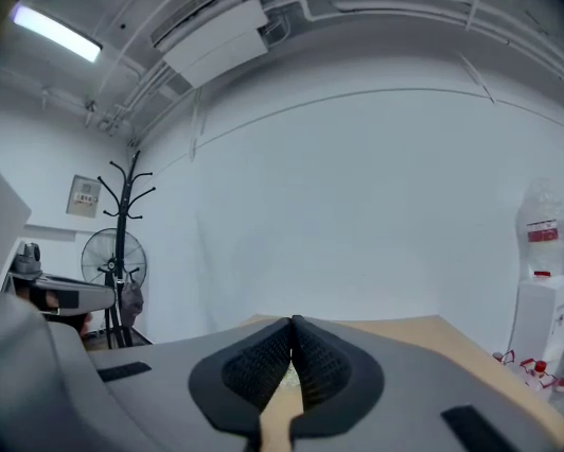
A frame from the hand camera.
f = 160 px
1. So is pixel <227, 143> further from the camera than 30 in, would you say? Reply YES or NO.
YES
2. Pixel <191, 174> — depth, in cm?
approx. 146.7 cm
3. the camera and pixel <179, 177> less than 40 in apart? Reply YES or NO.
NO
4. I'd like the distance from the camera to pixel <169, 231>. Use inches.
approx. 58.0 in
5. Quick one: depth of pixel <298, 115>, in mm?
approx. 1103 mm
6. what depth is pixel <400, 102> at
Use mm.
approx. 815 mm
